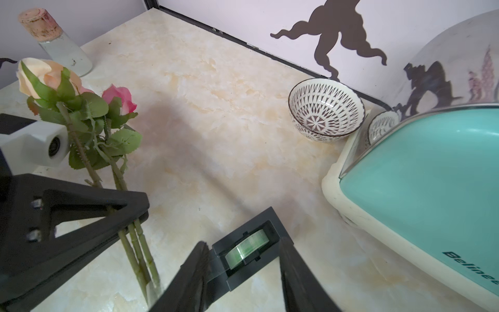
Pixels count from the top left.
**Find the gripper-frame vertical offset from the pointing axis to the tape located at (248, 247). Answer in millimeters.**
It's 70 mm down in the gripper's frame.

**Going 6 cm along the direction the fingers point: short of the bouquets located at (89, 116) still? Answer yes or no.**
Yes

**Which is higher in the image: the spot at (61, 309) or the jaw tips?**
The jaw tips are higher in the image.

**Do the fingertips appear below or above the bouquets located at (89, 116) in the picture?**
The fingertips appear below the bouquets located at (89, 116) in the picture.

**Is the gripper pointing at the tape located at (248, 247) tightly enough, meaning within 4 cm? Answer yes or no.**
No

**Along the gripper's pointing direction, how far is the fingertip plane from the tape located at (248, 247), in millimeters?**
About 52 mm along the axis.

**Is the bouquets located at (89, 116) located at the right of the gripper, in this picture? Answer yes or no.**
No

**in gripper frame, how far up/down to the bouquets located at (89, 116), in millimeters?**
It's 30 mm up.

